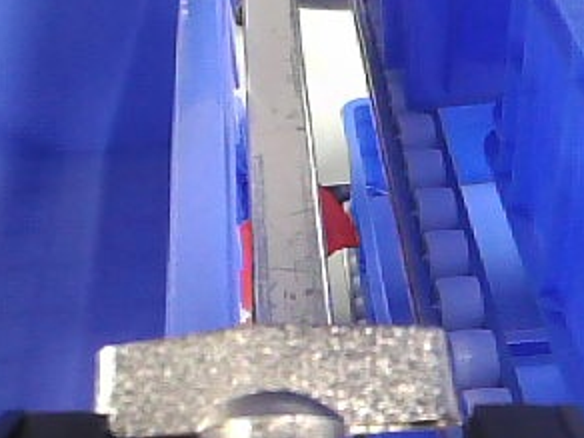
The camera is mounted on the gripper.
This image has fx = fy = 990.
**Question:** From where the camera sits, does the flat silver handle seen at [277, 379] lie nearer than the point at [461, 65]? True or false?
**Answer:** True.

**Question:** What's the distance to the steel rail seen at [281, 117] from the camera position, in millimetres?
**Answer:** 594

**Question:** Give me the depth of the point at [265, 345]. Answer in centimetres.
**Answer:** 11.6

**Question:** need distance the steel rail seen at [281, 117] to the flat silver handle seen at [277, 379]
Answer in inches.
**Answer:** 19.2

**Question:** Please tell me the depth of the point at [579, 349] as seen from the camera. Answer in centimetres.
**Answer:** 45.9

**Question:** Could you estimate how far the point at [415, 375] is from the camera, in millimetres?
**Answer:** 114

